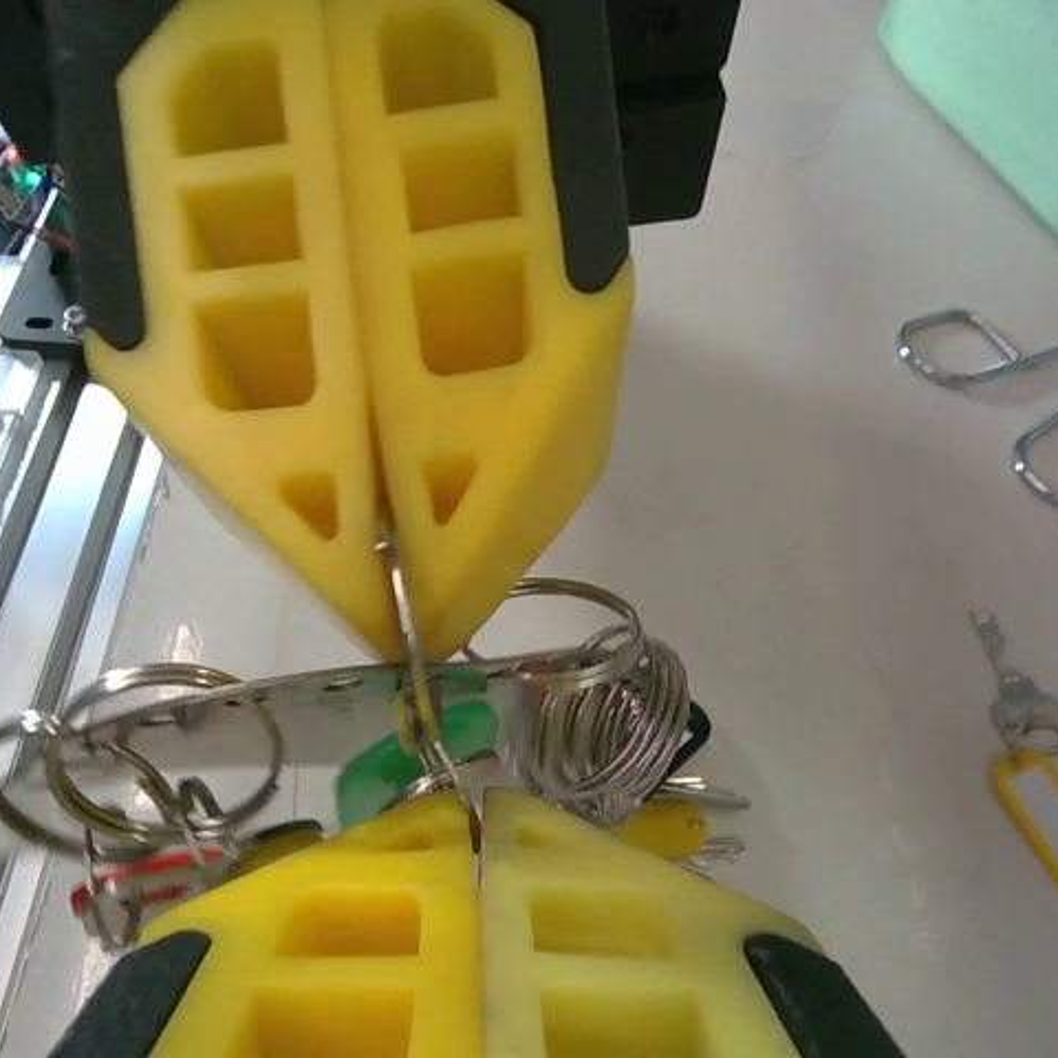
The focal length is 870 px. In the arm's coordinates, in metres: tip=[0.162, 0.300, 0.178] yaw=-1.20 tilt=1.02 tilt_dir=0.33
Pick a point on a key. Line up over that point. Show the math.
Key: pixel (1030, 717)
Spot straight below the gripper: (434, 971)
Gap right in the image ≈ 0.192 m
Gap up in the image ≈ 0.074 m
Image right, in the arm's axes = (cos(yaw), sin(yaw)) = (cos(-1.20), sin(-1.20)) = (0.362, -0.932)
Image up, in the arm's axes = (-sin(yaw), cos(yaw)) = (0.932, 0.362)
Move = gap right × image right + gap up × image up = 0.192 × (0.362, -0.932) + 0.074 × (0.932, 0.362) = (0.138, -0.152) m
Goal = tip + move = (0.162, 0.300) + (0.138, -0.152) = (0.300, 0.148) m
Length of the move = √(0.138² + (-0.152)²) = 0.205 m
Lined up before moving (within 0.02 m)? 0.205 ≥ 0.02, so no
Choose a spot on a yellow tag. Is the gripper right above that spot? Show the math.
Yellow tag: pixel (1034, 792)
Spot straight below the gripper: (434, 971)
Gap right in the image ≈ 0.184 m
Gap up in the image ≈ 0.050 m
Image right, in the arm's axes = (cos(yaw), sin(yaw)) = (cos(-1.20), sin(-1.20)) = (0.362, -0.932)
Image up, in the arm's axes = (-sin(yaw), cos(yaw)) = (0.932, 0.362)
Move = gap right × image right + gap up × image up = 0.184 × (0.362, -0.932) + 0.050 × (0.932, 0.362) = (0.113, -0.153) m
Goal = tip + move = (0.162, 0.300) + (0.113, -0.153) = (0.275, 0.147) m
Length of the move = √(0.113² + (-0.153)²) = 0.190 m
Lined up (within 0.02 m)? 0.190 ≥ 0.02, so no
